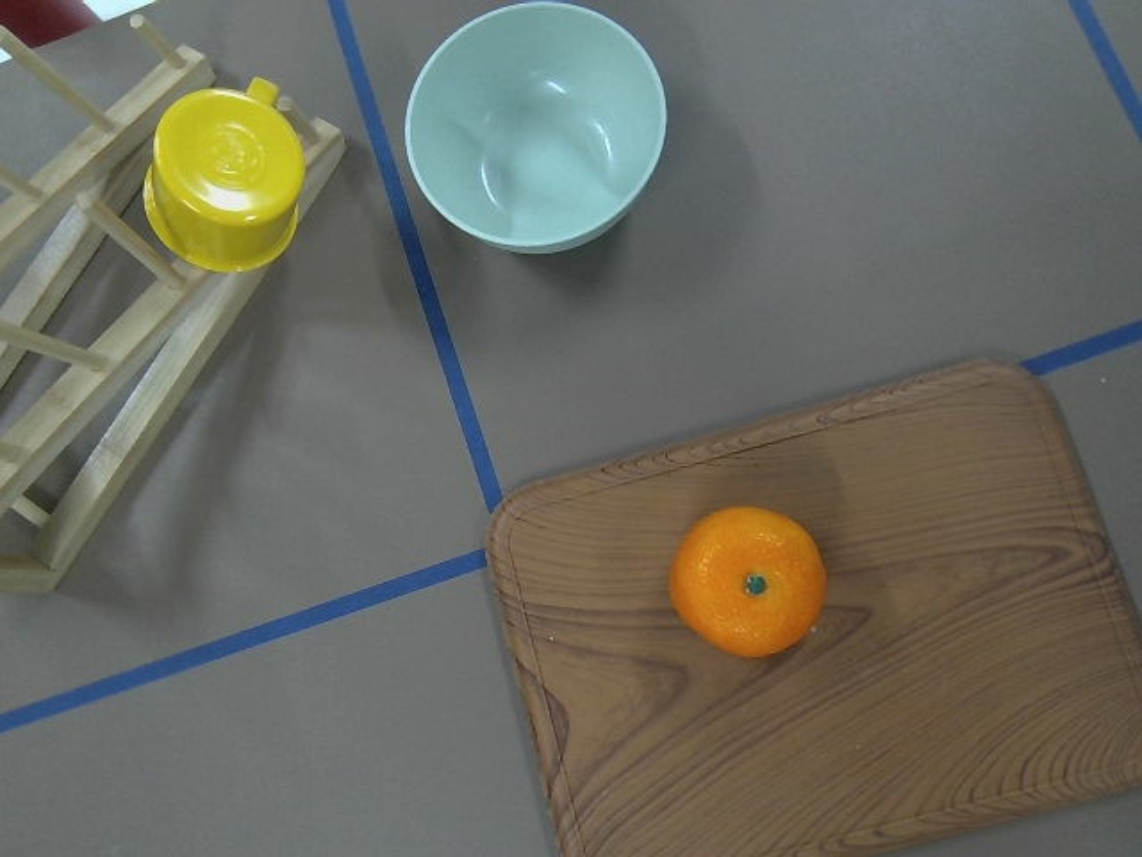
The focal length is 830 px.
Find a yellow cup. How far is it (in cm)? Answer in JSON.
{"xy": [222, 181], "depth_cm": 38.0}
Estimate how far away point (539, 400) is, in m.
0.457
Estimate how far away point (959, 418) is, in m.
0.421
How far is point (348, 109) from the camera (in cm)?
49.7
